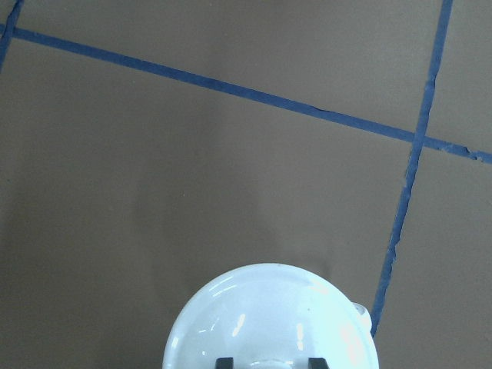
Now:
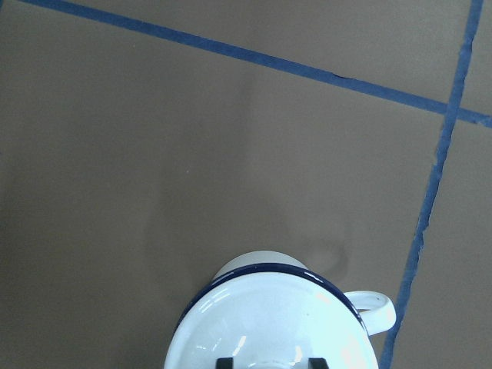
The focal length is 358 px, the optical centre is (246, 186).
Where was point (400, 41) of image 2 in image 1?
[372, 78]
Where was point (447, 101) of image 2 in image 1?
[414, 130]
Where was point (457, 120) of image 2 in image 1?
[423, 147]
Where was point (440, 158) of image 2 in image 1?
[409, 180]
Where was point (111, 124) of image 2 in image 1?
[116, 153]
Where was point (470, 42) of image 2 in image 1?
[434, 79]
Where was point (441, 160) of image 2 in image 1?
[410, 182]
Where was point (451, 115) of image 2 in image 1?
[418, 143]
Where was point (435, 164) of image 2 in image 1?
[405, 185]
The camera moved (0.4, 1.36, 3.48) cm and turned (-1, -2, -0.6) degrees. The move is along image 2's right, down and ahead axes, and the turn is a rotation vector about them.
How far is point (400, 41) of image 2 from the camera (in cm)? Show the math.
Same point in image 1: (372, 78)
Lens distortion: small
With the camera's turn undone = (372, 78) rotated by (1, 2, 0.6) degrees = (388, 71)
Disparity in y = 71 - 41 = 30 px
Pixels from centre = 71 - 186 = -115 px
Depth = (focal length * move down - pixels from centre * move ahead) / disparity = (358 * 1.36 - (-115) * 3.48) / 30 = (486.88 - (-400.2)) / 30 = 887.08 / 30 = 29.6 cm
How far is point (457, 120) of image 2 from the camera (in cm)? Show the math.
Same point in image 1: (423, 147)
Lens distortion: small
With the camera's turn undone = (423, 147) rotated by (1, 2, 0.6) degrees = (440, 142)
Disparity in y = 142 - 120 = 22 px
Pixels from centre = 142 - 186 = -44 px
Depth = (focal length * move down - pixels from centre * move ahead) / disparity = (358 * 1.36 - (-44) * 3.48) / 22 = (486.88 - (-153.12)) / 22 = 640 / 22 = 29.1 cm
